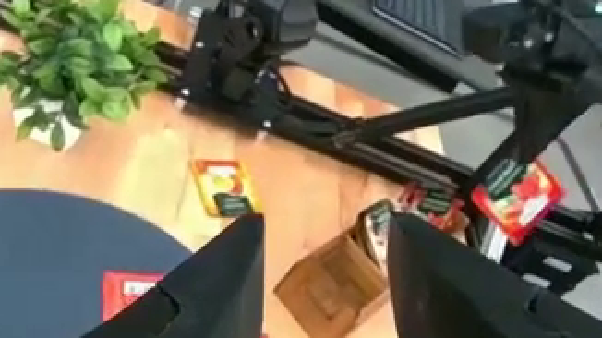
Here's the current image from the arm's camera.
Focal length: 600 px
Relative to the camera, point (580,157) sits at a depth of 3.171 metres.
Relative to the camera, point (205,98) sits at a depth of 0.714 metres.
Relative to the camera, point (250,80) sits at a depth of 0.711 metres.
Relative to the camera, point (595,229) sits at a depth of 0.912 metres.
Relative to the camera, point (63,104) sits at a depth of 0.520 metres.
